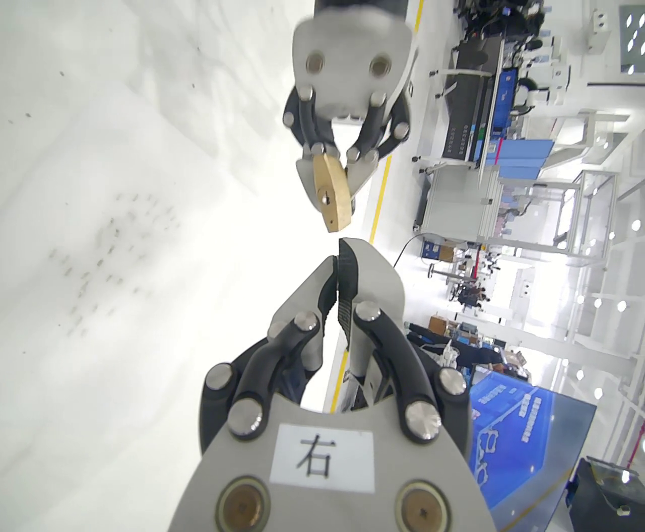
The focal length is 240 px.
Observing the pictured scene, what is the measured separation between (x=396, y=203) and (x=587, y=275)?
514.1 cm

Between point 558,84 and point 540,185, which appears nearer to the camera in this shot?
point 540,185

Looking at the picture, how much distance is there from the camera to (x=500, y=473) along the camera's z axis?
63.24 inches

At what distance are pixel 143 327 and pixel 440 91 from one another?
4.093 meters

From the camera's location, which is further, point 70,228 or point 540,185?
point 540,185

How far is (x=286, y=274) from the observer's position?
1.324ft

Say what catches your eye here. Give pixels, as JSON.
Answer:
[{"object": "brass-gold lock", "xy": [332, 194]}]

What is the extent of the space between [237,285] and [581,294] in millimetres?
7047

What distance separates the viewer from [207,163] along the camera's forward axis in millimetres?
265

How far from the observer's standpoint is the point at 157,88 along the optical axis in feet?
0.699

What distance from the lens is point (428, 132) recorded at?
3112 millimetres

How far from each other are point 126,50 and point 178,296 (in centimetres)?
23.7

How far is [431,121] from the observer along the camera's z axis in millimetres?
3127

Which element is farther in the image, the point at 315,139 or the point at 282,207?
the point at 282,207

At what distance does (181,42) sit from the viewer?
8.64 inches

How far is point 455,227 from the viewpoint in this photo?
303.4cm

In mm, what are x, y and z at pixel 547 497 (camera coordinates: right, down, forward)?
(1499, 1706, 1435)

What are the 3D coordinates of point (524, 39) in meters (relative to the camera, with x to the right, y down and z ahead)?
(2.729, -2.980, 3.141)
